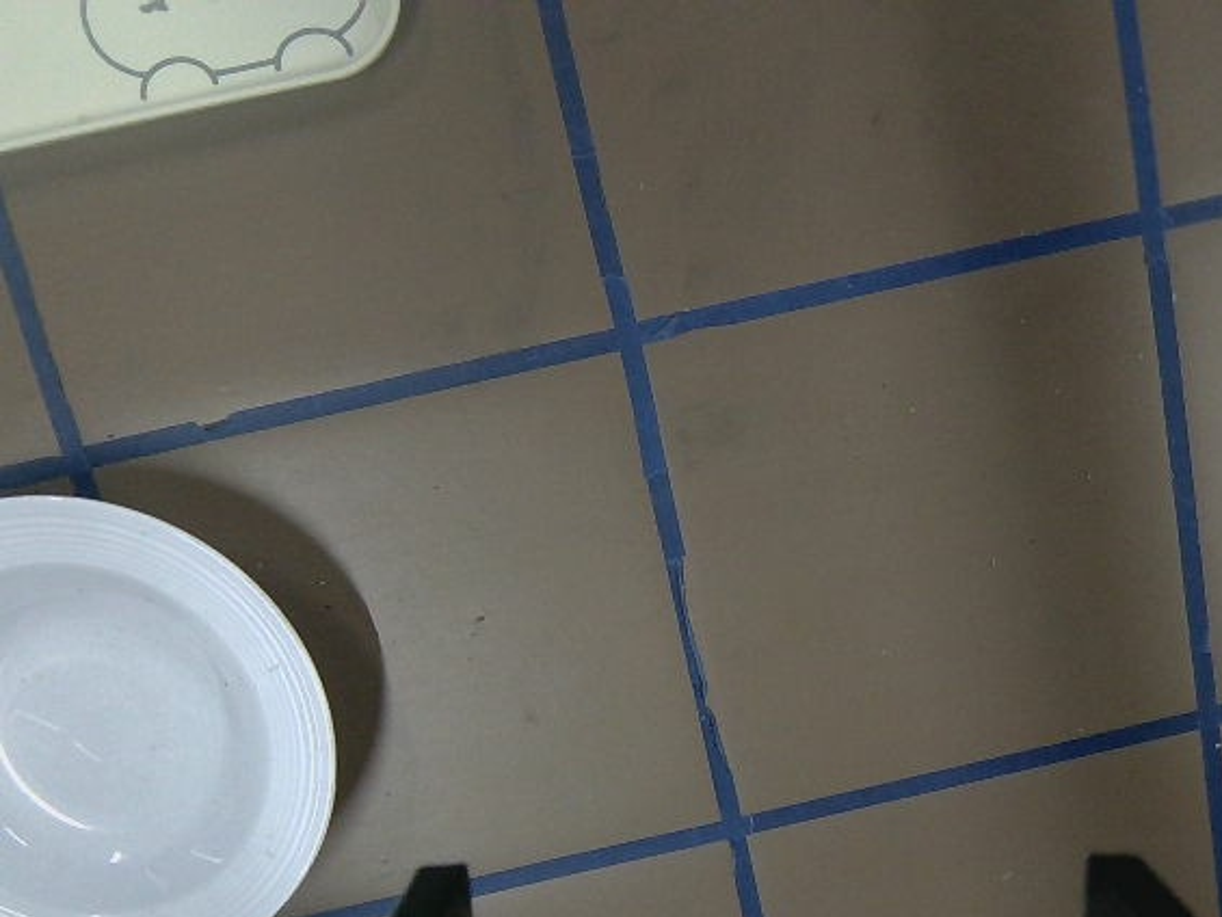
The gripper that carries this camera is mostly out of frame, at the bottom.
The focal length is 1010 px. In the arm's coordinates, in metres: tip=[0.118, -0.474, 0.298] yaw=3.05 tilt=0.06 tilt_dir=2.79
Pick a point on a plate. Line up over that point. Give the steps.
Plate: pixel (169, 751)
Where the gripper would land: (686, 563)
Offset right in the image ~ -0.237 m
Offset up in the image ~ -0.078 m
Image right, in the arm's axes = (cos(yaw), sin(yaw)) = (cos(3.05), sin(3.05)) = (-0.996, 0.091)
Image up, in the arm's axes = (-sin(yaw), cos(yaw)) = (-0.091, -0.996)
Move = offset right * image right + offset up * image up = -0.237 * (-0.996, 0.091) + (-0.078) * (-0.091, -0.996) = (0.243, 0.056) m
Goal = tip + move = (0.118, -0.474) + (0.243, 0.056) = (0.361, -0.418) m
Distance to move = sqrt(0.243**2 + 0.056**2) = 0.249 m
Lined up already (within 0.02 m)? 0.249 >= 0.02, so no
